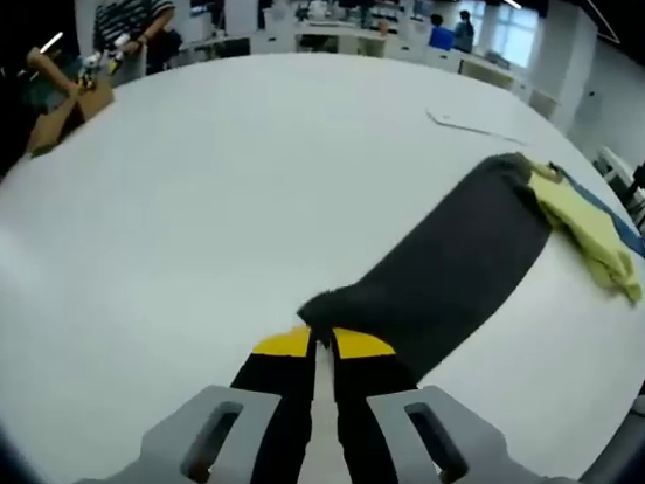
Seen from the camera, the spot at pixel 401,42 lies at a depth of 158.6 centimetres.
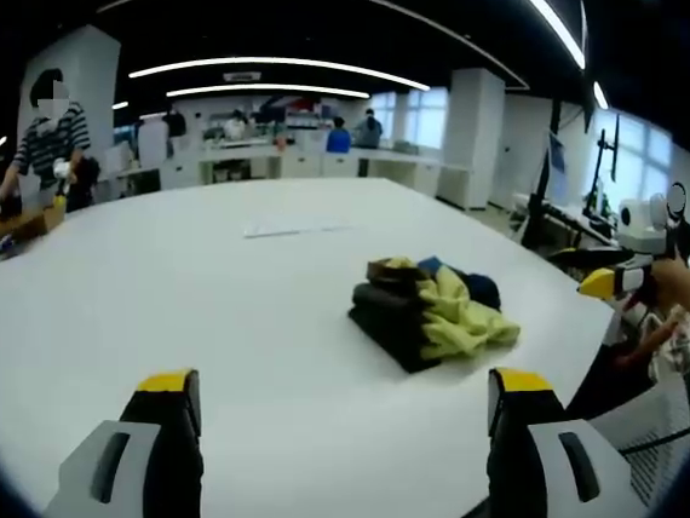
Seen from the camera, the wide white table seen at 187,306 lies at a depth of 31.7 centimetres.
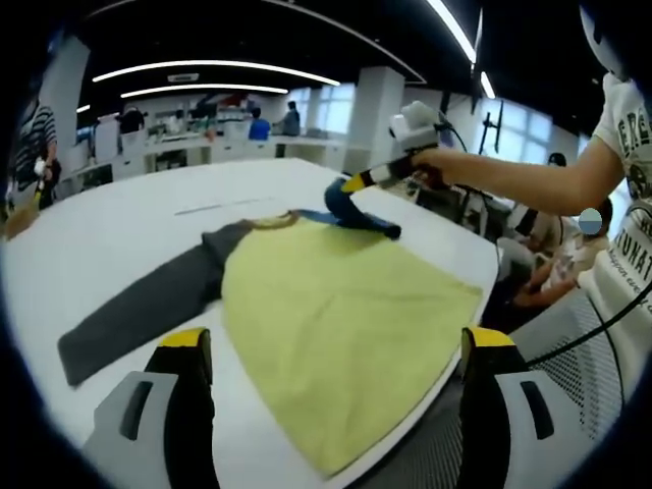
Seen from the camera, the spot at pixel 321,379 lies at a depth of 17.5 centimetres.
